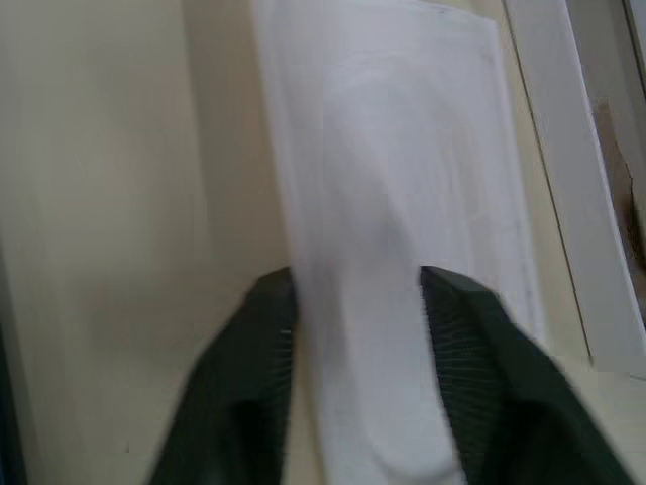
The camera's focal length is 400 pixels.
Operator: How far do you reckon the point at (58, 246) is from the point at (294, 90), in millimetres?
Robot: I get 68 millimeters.
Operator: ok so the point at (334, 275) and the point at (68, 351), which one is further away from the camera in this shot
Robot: Looks like the point at (334, 275).
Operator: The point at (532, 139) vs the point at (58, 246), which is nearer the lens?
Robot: The point at (58, 246).
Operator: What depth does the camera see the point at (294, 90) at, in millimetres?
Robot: About 106 millimeters.
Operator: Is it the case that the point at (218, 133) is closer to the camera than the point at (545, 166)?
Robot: yes
